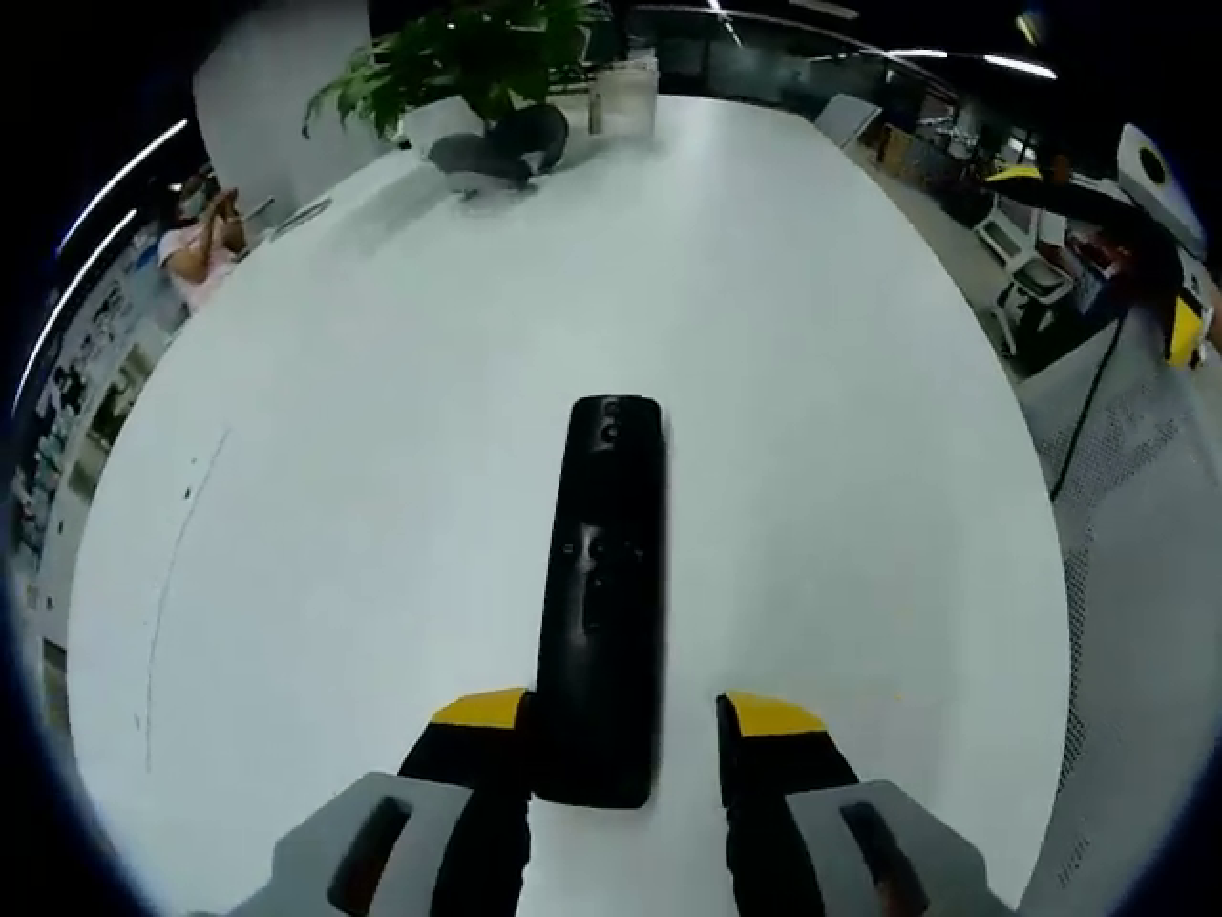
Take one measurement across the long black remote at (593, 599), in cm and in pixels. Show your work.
Real size ≈ 4.1 cm
Edge pixels: (544, 596), (662, 605)
Size in the image = sqrt((662 - 544)^2 + (605 - 596)^2) = 118 px
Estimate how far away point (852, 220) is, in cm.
30.4
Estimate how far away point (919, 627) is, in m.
0.14
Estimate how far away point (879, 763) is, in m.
0.11
